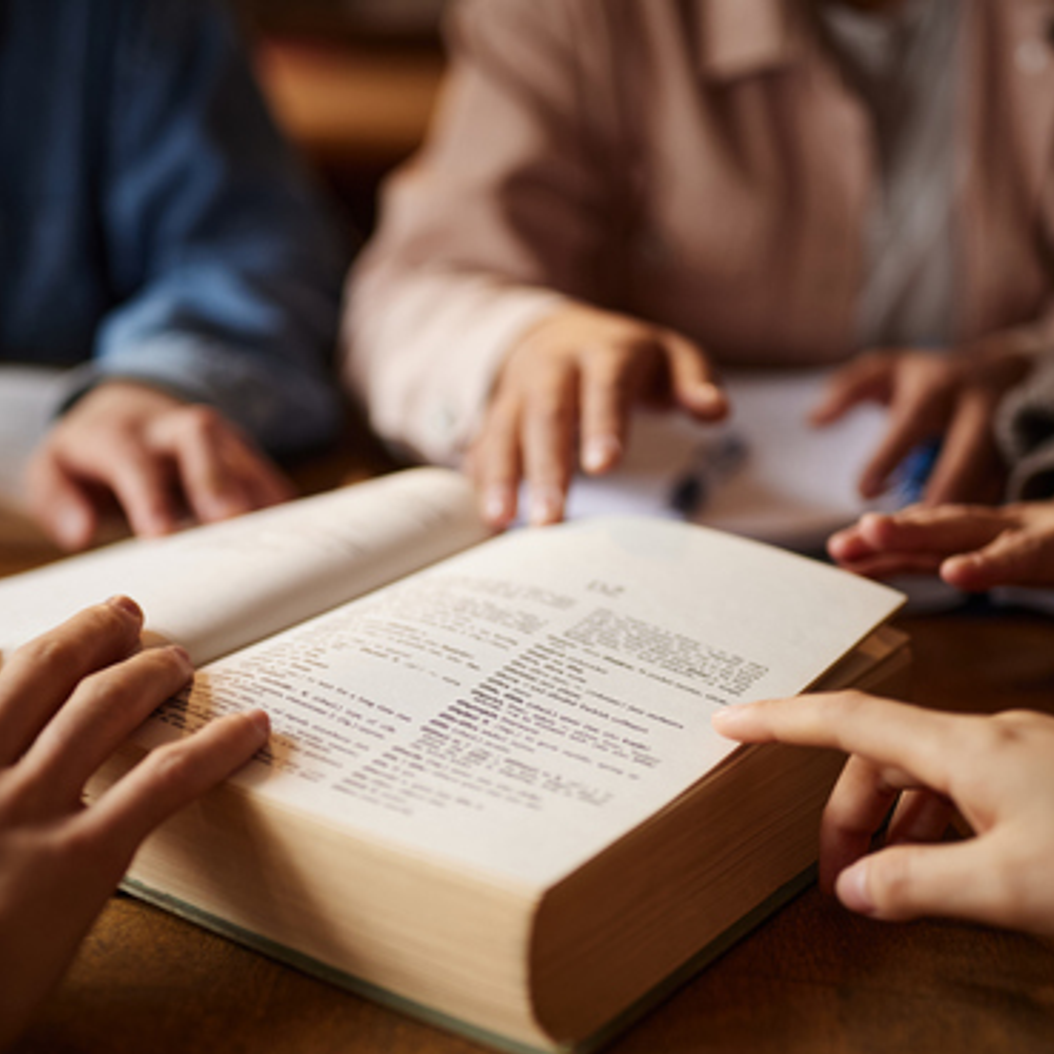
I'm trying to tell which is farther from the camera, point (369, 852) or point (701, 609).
point (701, 609)
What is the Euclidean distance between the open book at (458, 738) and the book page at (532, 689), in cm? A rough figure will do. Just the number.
3
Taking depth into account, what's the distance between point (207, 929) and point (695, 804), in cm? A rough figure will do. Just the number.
15
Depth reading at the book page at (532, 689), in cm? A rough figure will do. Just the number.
50
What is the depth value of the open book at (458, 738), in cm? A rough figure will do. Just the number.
48
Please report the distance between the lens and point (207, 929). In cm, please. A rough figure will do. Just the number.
50
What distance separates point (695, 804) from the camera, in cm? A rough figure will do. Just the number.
47
